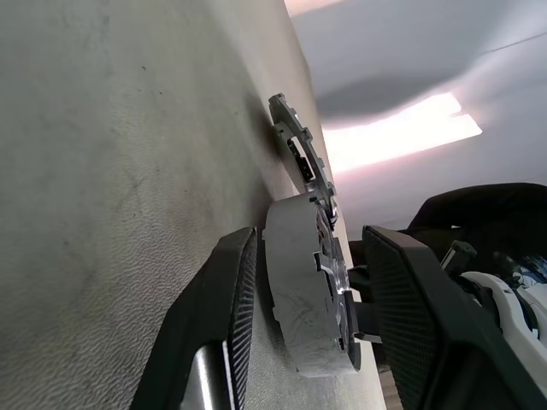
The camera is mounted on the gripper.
What depth would a depth sensor at the camera report for the motor housing @ (302, 304)? (Unit: centimeters) Spell it out. fifteen centimetres
Distance between the motor housing @ (302, 304) and the spot at pixel (205, 14) please
(Unit: centimeters) Spell it out. seventeen centimetres
Measure the spot at pixel (243, 97) to the spot at pixel (78, 36), straight line. (Unit: centimeters) Spell it out. fourteen centimetres
Camera-to-spot at pixel (78, 36) range? (Unit: centimeters) Spell it out. nine centimetres
What is the distance between the camera and the spot at pixel (243, 97)? (Unit: centimeters) Spell it out. twenty-two centimetres
From the camera, how far is the spot at pixel (205, 14)? (Unit: centimeters) Spell it out. twenty centimetres
